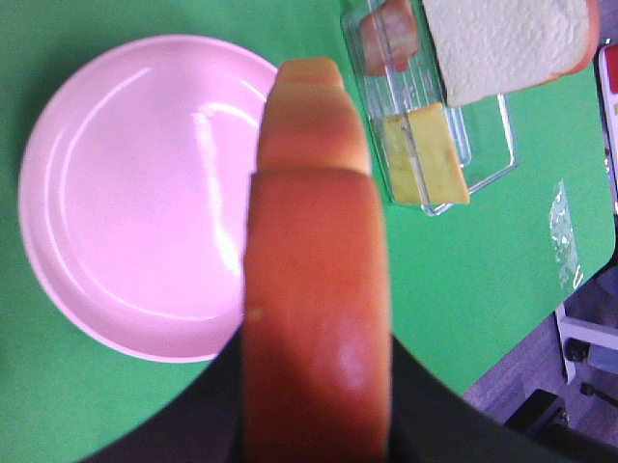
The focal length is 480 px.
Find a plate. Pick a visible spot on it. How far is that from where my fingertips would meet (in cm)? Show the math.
Where the fingertips would meet: pixel (306, 335), depth ≈ 12.1 cm
Plate: pixel (138, 166), depth ≈ 30.8 cm
Ahead = object depth − fingertip depth = 30.8 − 12.1 = 18.7 cm
Right of the fingertips ≈ -10.9 cm
Down from the fingertips ≈ -6.0 cm
Total distance = √(ahead² + right² + down²) = √(18.7² + (-10.9)² + (-6.0)²) = 22.5 cm
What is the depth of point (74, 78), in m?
0.262
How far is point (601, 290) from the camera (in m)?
2.290
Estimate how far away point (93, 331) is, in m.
0.266
